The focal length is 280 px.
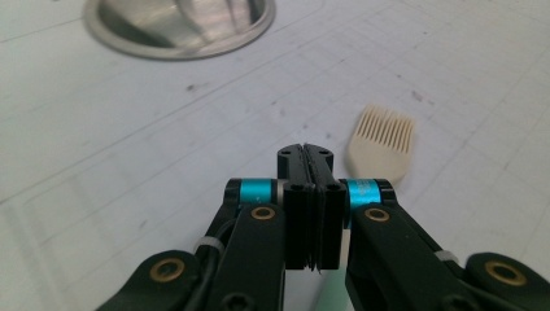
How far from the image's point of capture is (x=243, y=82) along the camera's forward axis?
0.182m

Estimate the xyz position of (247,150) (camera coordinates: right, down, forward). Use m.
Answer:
(-0.015, -0.002, 0.151)

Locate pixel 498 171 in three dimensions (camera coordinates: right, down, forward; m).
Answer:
(0.124, 0.009, 0.155)

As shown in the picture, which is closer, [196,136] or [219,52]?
[196,136]

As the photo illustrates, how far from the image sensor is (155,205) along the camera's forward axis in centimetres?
13.0

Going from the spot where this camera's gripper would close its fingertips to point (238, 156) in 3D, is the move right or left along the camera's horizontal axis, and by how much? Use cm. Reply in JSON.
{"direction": "left", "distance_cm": 2.9}

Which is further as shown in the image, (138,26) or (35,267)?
(138,26)

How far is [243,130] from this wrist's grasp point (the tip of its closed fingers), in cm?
5.8

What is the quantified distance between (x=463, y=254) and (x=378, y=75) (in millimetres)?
122

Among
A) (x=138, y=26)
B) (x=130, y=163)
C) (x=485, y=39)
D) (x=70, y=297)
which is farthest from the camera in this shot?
(x=485, y=39)

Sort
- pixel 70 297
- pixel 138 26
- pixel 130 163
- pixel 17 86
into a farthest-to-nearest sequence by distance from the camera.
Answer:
pixel 138 26 > pixel 17 86 > pixel 130 163 > pixel 70 297

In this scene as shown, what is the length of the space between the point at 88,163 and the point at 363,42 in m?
0.202

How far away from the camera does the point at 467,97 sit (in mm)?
188

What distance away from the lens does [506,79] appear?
203mm

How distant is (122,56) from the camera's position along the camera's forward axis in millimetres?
189

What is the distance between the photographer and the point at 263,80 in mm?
184

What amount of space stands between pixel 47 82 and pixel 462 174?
9.75 inches

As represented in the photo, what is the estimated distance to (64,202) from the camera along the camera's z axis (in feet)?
0.420

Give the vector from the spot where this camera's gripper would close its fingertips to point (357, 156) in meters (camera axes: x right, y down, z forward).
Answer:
(0.035, -0.007, 0.040)

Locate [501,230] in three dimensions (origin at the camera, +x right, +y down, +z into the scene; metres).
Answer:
(0.109, 0.036, 0.135)

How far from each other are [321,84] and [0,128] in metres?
0.183

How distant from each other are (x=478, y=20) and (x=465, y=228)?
0.705ft

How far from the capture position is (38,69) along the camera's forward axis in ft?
0.580

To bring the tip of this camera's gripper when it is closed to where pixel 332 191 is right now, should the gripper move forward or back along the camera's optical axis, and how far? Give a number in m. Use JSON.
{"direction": "back", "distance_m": 0.039}

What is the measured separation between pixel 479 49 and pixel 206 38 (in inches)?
8.36

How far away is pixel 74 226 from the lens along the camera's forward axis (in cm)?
12.2

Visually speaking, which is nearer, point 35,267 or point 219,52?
point 35,267
